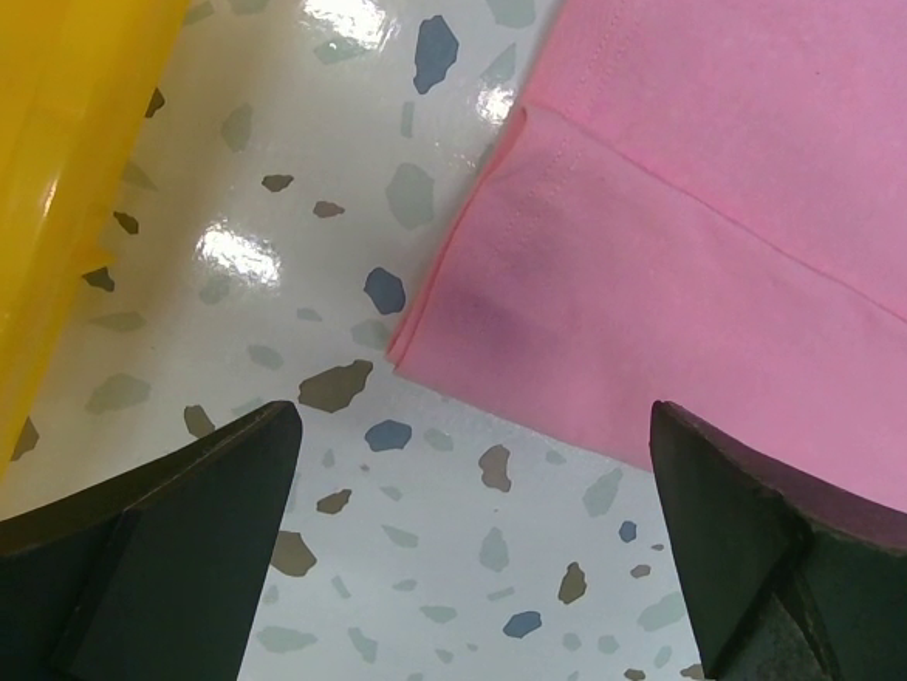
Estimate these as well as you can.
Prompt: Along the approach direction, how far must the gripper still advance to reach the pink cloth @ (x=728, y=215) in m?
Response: 0.082 m.

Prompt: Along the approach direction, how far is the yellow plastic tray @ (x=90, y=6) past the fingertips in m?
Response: 0.033 m.

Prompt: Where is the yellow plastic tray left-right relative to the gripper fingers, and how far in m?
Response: Left by 0.066 m.

